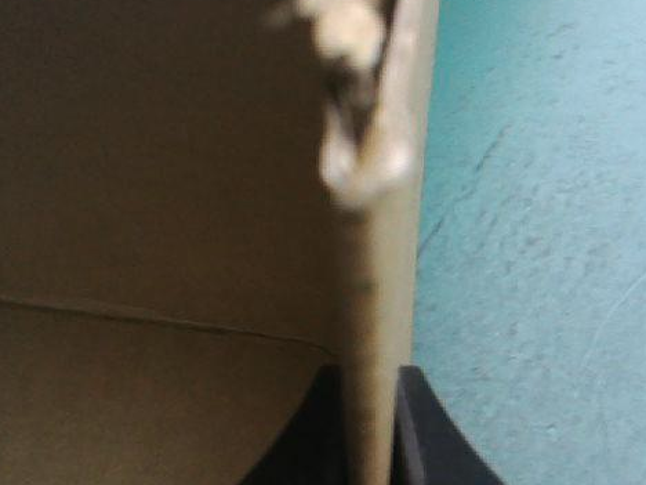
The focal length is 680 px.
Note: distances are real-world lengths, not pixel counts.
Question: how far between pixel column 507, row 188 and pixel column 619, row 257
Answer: 2.1 in.

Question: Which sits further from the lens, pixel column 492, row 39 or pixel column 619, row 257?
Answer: Pixel column 492, row 39.

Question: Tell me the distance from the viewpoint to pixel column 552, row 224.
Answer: 10.9 in.

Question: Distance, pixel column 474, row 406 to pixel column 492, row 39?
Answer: 7.4 in.

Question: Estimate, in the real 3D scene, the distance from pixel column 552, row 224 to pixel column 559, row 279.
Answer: 1.0 in.

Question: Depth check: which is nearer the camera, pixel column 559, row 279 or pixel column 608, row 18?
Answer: Pixel column 559, row 279.

